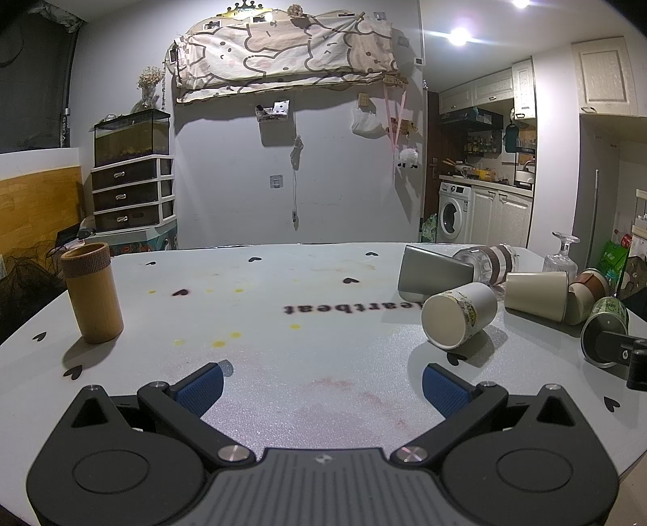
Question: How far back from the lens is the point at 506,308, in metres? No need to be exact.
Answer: 0.41 m

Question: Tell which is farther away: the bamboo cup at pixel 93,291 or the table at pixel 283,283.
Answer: the table

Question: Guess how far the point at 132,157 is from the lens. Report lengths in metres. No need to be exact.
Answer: 0.92 m

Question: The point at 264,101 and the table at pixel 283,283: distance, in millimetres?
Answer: 979 mm

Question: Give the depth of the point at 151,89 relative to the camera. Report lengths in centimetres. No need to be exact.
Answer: 89 cm

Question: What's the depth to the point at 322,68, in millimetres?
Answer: 976 mm

